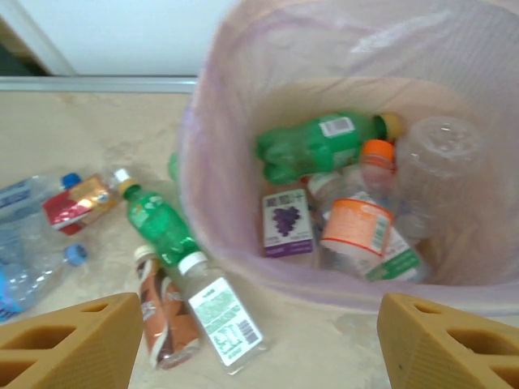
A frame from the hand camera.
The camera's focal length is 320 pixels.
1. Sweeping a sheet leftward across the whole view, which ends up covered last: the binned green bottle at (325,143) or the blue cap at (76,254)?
the blue cap
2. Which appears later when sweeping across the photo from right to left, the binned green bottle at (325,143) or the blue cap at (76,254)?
the blue cap
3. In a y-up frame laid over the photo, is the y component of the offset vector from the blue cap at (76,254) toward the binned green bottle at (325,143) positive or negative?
positive
